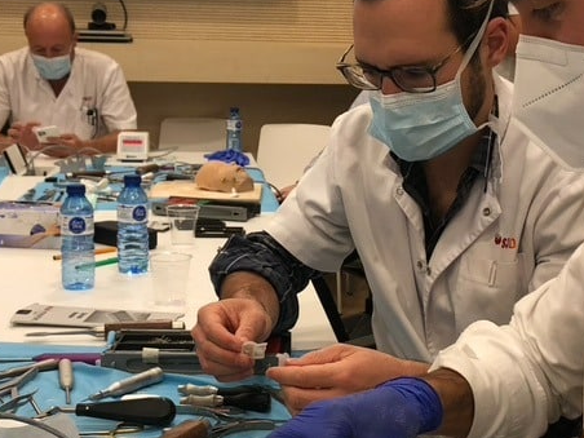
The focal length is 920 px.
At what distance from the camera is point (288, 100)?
5428 mm

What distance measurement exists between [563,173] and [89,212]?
1019mm

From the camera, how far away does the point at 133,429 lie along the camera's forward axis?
1.33 meters

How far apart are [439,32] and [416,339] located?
591 millimetres

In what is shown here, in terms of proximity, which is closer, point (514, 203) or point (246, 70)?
point (514, 203)

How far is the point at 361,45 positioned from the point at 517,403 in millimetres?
706

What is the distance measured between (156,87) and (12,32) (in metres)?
0.82

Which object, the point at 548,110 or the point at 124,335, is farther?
the point at 124,335

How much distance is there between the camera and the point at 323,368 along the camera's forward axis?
4.37ft

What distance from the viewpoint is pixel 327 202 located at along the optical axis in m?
1.88

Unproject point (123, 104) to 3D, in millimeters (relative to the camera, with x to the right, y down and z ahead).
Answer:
(-844, -578, 4678)

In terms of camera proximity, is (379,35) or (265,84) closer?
(379,35)

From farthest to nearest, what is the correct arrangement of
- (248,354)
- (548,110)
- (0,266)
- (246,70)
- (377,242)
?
(246,70)
(0,266)
(377,242)
(248,354)
(548,110)

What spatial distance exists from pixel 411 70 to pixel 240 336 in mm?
547

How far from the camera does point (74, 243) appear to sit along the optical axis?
2.06 m

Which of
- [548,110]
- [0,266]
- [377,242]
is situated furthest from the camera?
[0,266]

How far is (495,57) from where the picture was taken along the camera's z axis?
1667 millimetres

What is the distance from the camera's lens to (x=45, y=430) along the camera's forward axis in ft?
4.02

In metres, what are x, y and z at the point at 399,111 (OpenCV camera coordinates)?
(0.19, -0.19, 1.62)

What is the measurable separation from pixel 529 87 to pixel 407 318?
0.78m

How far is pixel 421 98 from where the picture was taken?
1602mm

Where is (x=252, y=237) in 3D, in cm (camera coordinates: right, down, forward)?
(-8, 4, 191)

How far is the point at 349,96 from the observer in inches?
212
